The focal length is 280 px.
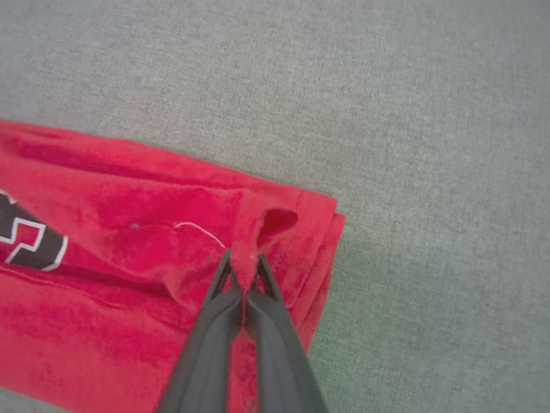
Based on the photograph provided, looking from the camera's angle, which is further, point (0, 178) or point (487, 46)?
point (487, 46)

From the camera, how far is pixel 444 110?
0.182 meters

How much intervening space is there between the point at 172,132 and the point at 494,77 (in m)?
0.202

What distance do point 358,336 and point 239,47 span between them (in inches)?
7.33

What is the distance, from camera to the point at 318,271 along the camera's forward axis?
0.137 m

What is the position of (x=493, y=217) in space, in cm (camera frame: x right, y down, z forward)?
(11.8, 0.6, 16.4)

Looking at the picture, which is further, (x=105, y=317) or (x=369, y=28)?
(x=369, y=28)

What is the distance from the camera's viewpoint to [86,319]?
125 mm

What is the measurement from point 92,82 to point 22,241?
0.357 feet

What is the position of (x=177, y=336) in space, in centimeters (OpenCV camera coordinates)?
(-4.6, 6.1, 12.5)

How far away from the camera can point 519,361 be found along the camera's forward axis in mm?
145

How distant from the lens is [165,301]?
0.433ft

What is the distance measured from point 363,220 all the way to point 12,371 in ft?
0.655

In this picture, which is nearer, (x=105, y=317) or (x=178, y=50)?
(x=105, y=317)

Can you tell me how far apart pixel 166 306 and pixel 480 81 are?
0.744 ft

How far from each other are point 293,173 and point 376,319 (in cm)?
8.8

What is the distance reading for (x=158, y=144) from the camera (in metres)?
0.164

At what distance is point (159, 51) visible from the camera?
0.185m

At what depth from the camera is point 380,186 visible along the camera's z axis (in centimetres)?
16.4

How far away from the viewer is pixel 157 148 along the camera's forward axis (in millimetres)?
151

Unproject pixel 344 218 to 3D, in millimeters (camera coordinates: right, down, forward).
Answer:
(36, 6, 154)
